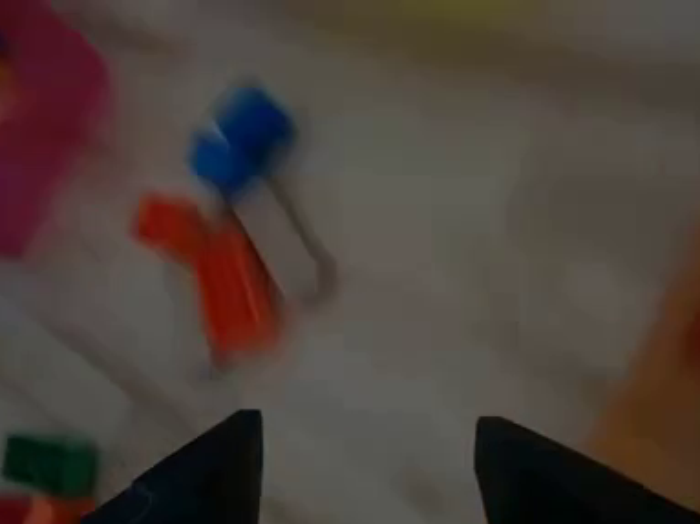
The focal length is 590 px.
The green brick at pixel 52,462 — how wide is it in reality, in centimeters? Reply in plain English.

Edge to edge, the green brick at pixel 52,462 spans 3.6 centimeters.

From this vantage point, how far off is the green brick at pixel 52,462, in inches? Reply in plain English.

The estimated depth of the green brick at pixel 52,462 from the camera is 14.8 inches.

